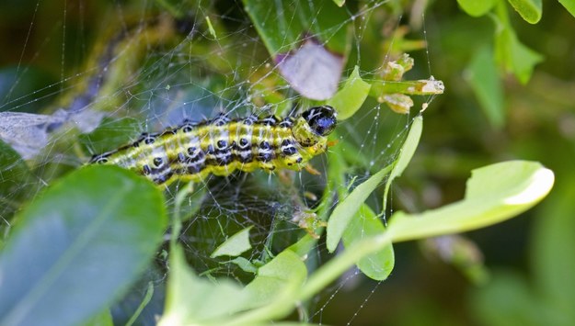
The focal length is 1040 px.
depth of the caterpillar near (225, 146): 10.5cm
